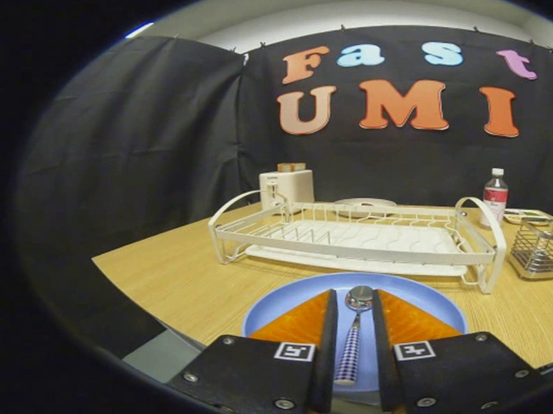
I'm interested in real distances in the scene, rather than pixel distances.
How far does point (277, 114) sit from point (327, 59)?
379 mm

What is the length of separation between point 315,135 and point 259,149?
302 millimetres

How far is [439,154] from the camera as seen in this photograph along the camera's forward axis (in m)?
0.679

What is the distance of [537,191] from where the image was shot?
45.6cm

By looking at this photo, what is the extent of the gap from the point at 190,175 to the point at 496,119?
1.331 metres

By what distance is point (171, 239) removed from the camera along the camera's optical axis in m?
0.571

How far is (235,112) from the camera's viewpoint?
1.175m

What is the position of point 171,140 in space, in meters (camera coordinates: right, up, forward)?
(-0.496, 0.336, 0.947)

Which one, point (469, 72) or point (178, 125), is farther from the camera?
point (178, 125)

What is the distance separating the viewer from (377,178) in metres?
0.828

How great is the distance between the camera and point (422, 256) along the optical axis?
23.3cm

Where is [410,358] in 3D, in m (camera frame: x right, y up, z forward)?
(0.040, -0.060, 0.052)

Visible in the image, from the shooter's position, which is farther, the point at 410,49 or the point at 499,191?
the point at 410,49

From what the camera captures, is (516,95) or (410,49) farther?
(410,49)

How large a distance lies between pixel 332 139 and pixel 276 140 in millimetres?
272

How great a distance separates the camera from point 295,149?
1.001 meters

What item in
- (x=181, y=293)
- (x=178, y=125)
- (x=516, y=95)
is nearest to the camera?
(x=181, y=293)

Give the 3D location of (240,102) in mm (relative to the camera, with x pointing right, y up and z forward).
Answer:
(-234, 635, 1141)

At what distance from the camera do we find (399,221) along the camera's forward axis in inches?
21.04

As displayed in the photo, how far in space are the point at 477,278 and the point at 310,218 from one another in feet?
1.587

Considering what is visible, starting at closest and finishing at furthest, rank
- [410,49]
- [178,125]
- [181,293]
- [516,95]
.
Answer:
[181,293]
[516,95]
[410,49]
[178,125]

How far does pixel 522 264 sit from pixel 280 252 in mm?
405

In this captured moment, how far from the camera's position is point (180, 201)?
41.26 inches
